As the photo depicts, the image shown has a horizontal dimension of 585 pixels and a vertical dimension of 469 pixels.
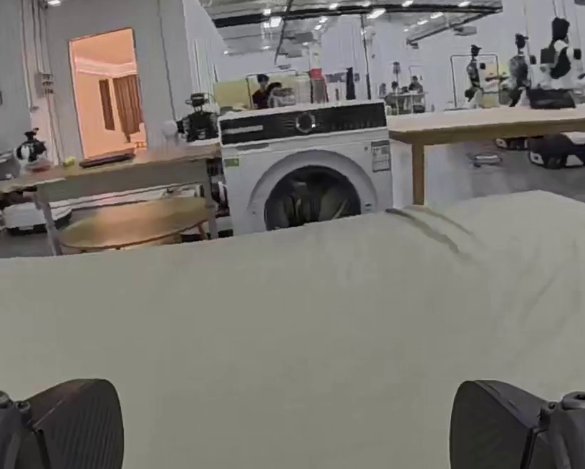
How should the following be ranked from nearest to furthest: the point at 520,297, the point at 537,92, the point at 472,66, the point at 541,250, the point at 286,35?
the point at 520,297 < the point at 541,250 < the point at 537,92 < the point at 472,66 < the point at 286,35

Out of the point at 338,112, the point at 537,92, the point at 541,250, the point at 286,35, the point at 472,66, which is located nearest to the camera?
the point at 541,250

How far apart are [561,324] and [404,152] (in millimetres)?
1087

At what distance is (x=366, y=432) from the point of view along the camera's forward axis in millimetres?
353

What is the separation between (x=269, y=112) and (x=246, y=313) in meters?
0.880

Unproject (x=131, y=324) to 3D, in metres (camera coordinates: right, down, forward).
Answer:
(-0.250, 0.143, 0.596)

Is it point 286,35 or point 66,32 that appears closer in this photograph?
point 66,32

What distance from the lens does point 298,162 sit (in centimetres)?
135.9

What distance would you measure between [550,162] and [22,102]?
22.298 feet

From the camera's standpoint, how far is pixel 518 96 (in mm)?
4669

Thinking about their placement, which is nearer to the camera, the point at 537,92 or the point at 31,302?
the point at 31,302

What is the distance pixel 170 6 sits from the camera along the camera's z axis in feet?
17.688

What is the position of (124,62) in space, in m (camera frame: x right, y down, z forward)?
(-2.786, -2.816, 5.961)

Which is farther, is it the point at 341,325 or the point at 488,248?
the point at 488,248

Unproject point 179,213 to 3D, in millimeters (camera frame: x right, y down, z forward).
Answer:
(-526, -94, 1842)

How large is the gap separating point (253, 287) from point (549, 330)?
1.513 ft

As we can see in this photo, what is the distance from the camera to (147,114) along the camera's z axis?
19.230 ft

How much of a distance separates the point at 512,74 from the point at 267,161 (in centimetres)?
492.5

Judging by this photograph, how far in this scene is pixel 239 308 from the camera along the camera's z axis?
2.033 ft

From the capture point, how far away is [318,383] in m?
0.431

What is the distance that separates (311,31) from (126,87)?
3673mm

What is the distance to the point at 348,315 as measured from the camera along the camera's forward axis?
560 mm

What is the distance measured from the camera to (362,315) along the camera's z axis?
56.0 centimetres
